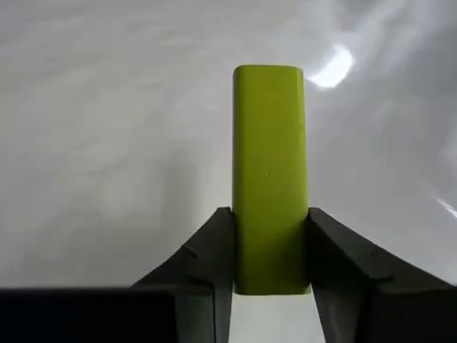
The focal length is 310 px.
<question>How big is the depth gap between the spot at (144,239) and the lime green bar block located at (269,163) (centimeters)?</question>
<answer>5.1 cm.</answer>
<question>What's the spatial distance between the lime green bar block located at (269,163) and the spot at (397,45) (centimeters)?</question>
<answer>Roughly 23.7 cm in a straight line.</answer>
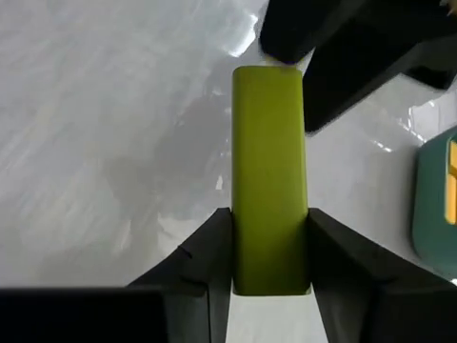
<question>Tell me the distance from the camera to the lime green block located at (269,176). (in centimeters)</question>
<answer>Its depth is about 9.8 cm.</answer>
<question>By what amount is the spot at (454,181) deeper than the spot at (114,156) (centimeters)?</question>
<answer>I'd say 10.1 cm.</answer>
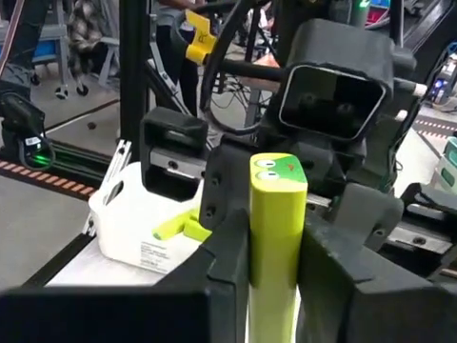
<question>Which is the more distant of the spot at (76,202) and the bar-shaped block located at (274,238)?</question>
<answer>The spot at (76,202).</answer>
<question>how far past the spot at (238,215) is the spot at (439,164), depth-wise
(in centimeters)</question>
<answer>By about 44.1 cm.</answer>
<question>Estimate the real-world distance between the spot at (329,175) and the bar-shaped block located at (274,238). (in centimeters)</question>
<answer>It comes to 9.2 cm.</answer>
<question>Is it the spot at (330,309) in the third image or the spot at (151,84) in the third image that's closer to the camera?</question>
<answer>The spot at (330,309) in the third image, by the look of it.</answer>
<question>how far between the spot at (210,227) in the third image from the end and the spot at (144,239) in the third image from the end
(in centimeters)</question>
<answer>It's about 7.3 cm.</answer>
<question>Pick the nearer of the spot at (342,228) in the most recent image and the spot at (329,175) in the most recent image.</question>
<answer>Closer: the spot at (342,228) in the most recent image</answer>
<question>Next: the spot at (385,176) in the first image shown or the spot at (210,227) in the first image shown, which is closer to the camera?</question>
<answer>It's the spot at (210,227) in the first image shown.</answer>
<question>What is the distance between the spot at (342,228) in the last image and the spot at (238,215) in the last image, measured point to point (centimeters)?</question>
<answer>Close to 6.6 cm.</answer>
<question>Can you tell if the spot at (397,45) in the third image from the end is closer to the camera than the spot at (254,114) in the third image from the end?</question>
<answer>no</answer>
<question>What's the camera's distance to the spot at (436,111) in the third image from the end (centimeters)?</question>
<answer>Approximately 26.2 cm.</answer>
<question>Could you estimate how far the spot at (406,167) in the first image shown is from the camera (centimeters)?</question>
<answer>Around 23.1 cm.</answer>
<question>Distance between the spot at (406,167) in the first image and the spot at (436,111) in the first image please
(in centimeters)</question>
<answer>They're about 7.3 cm apart.</answer>
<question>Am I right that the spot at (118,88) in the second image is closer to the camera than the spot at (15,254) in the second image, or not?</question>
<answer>no</answer>
